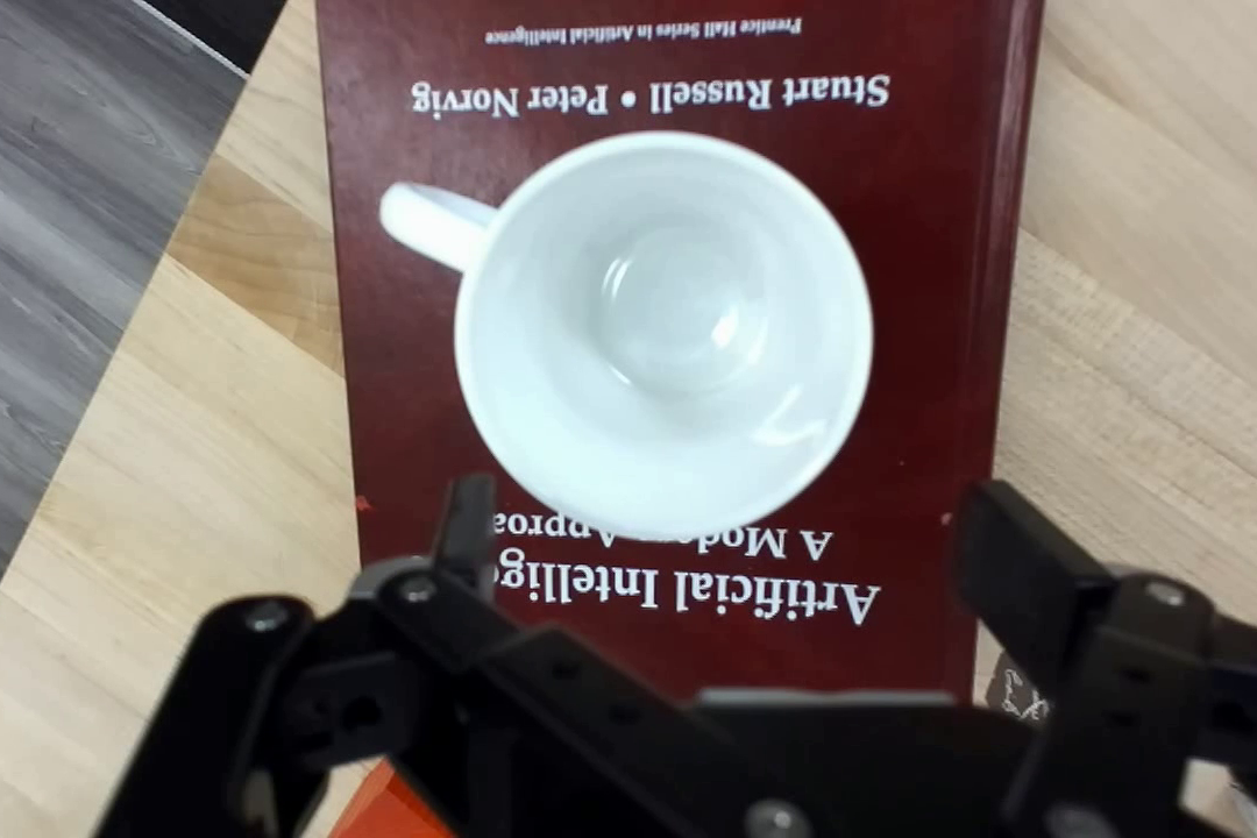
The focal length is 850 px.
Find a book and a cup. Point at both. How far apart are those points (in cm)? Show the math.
Book: pixel (870, 91), depth ≈ 22.8 cm
Cup: pixel (662, 318), depth ≈ 24.7 cm
Offset in the image plane ≈ 7.9 cm
Depth offset = 24.7 - 22.8 = 1.9 cm
Straight-line distance = √(offset in the image plane² + depth offset²) = √(7.9² + 1.9²) = 8.1 cm
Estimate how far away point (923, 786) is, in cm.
8.4
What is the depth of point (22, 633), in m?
0.362
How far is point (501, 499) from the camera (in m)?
0.272
